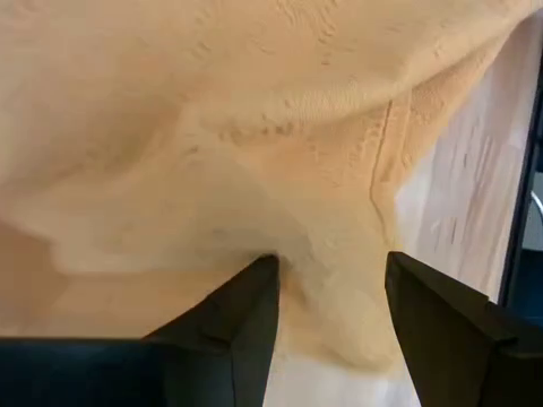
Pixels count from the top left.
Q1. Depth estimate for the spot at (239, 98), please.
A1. 188 millimeters

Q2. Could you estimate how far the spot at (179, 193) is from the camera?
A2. 172 millimeters

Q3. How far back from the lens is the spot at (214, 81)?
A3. 186 millimeters

